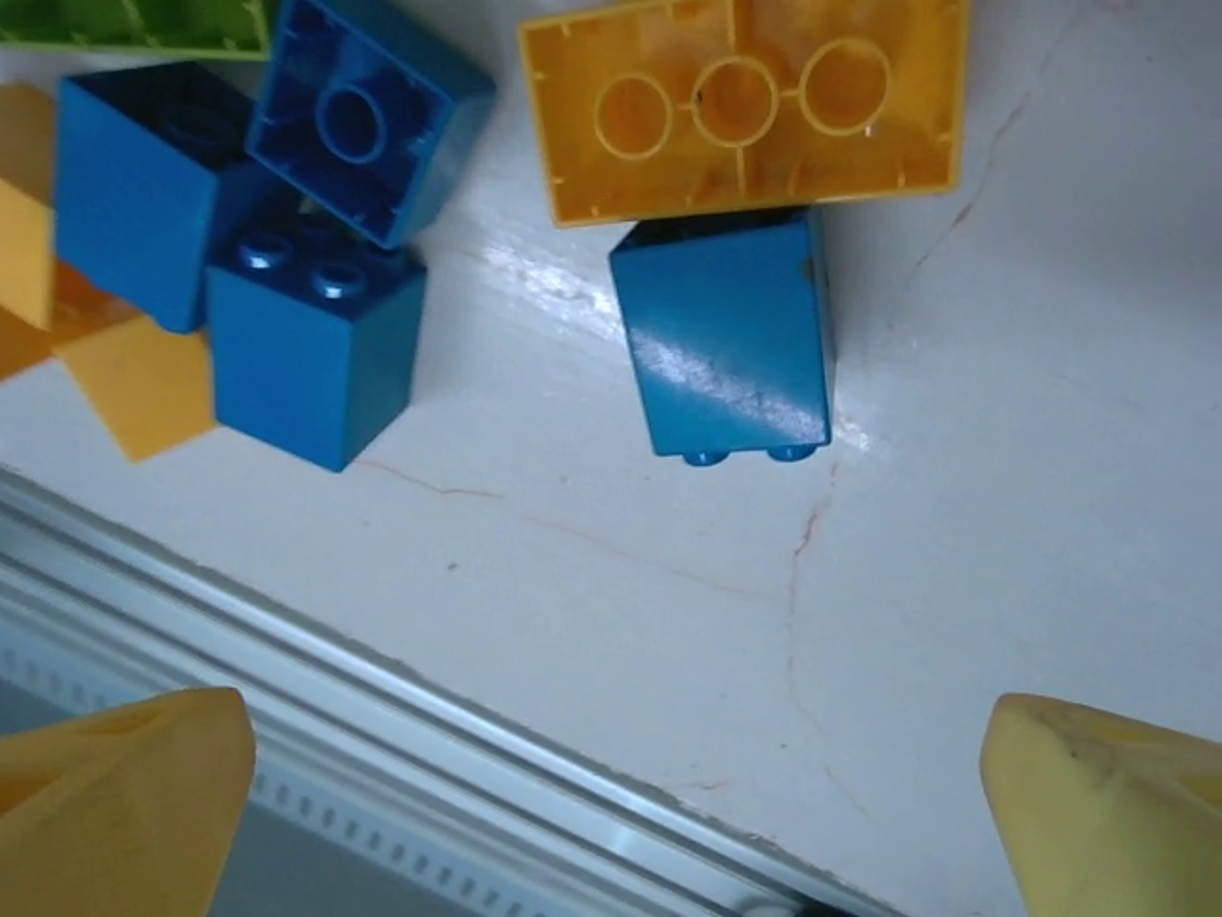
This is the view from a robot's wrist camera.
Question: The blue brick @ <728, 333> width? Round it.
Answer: Close to 3 cm.

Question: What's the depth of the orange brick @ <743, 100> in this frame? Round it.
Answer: About 11 cm.

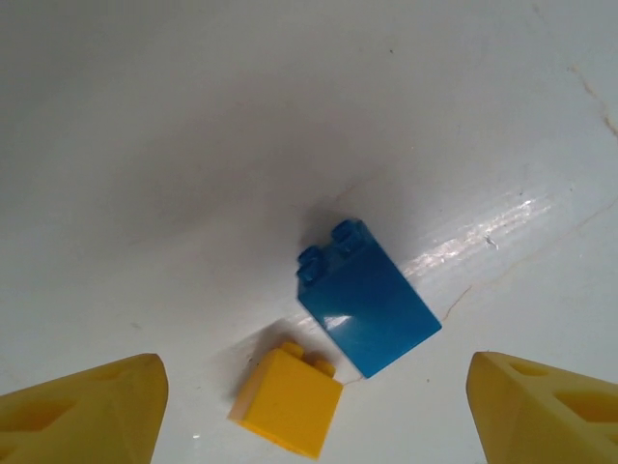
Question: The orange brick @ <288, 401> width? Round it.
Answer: Close to 4 cm.

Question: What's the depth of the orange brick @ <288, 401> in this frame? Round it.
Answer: About 14 cm.

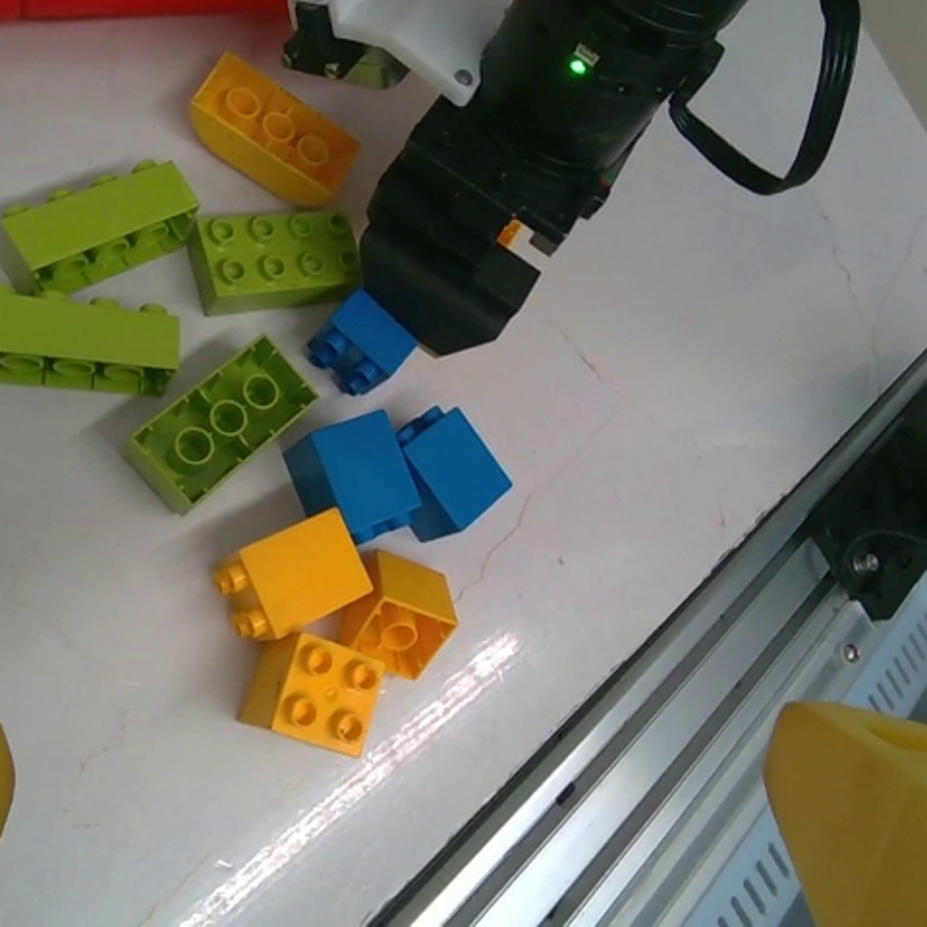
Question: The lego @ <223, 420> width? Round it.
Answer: Close to 3 cm.

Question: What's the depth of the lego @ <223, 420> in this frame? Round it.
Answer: About 27 cm.

